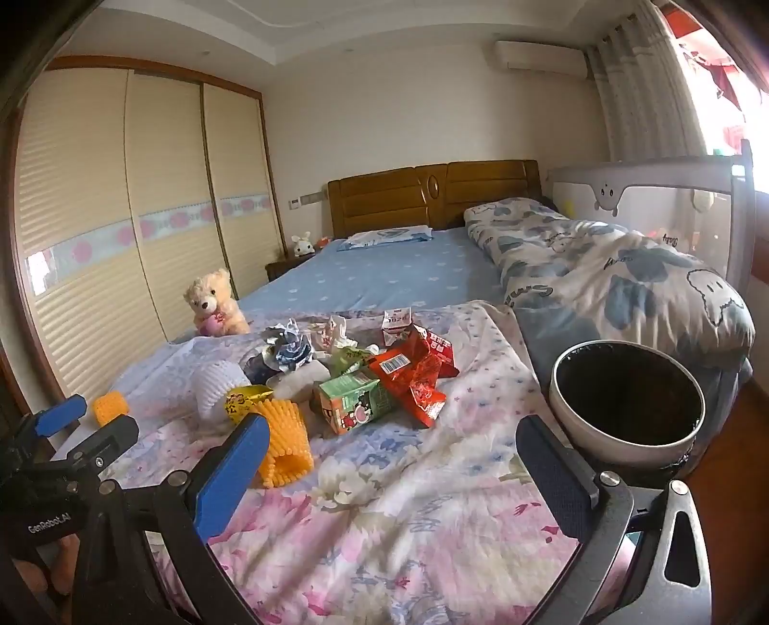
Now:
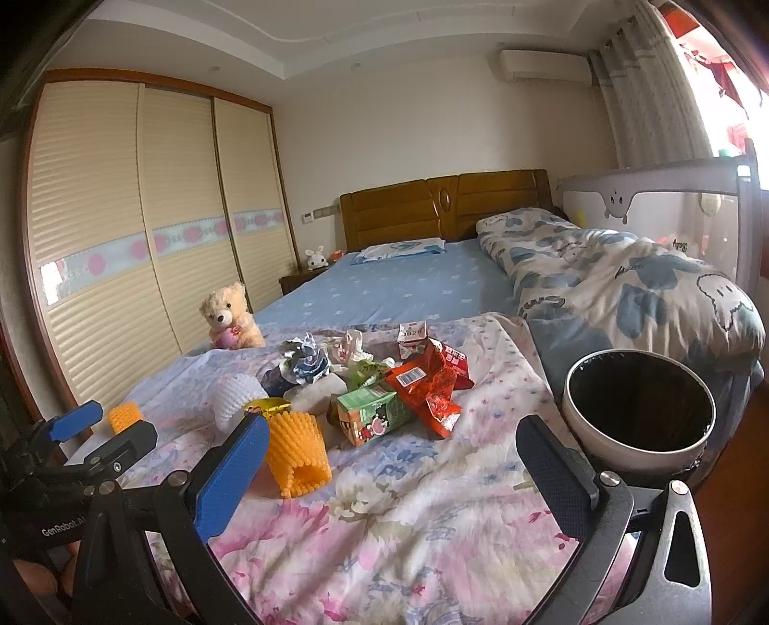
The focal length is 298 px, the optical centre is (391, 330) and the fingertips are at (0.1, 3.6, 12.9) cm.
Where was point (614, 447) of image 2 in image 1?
[604, 440]
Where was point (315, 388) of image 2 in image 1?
[298, 375]
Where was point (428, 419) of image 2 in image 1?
[412, 407]
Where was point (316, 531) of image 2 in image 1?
[299, 522]
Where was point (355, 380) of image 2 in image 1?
[338, 367]
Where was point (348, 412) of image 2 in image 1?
[331, 399]
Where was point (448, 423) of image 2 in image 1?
[432, 412]
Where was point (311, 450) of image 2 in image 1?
[292, 438]
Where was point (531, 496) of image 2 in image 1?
[517, 487]
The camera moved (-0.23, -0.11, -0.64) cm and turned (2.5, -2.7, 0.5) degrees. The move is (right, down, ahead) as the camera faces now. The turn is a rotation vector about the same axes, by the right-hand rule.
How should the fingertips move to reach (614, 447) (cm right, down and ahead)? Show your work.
Same point in image 1: (604, 440)
Lens distortion: too large to triangulate
Estimated depth: about 18.6 cm
Right of the camera: about 19.2 cm
Down from the camera: about 10.1 cm
From the fingertips = (right, down, depth) - fingertips = (19.2, 10.1, 18.6) - (0.1, 3.6, 12.9) = (19.1, 6.5, 5.7) cm
Is that point where the fingertips would close? no
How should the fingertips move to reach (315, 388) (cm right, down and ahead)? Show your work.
Same point in image 1: (298, 375)
Lens distortion: small
With the camera's turn undone = (298, 375) rotated by (-2.5, 2.7, -0.5) degrees = (313, 388)
Parallax in x = 313 - 315 = -2 px, too small to triangulate
Estimated depth: about 36.9 cm
Right of the camera: about -9.7 cm
Down from the camera: about 7.5 cm
From the fingertips = (right, down, depth) - fingertips = (-9.7, 7.5, 36.9) - (0.1, 3.6, 12.9) = (-9.8, 3.9, 24.0) cm
Is that point where the fingertips would close? no
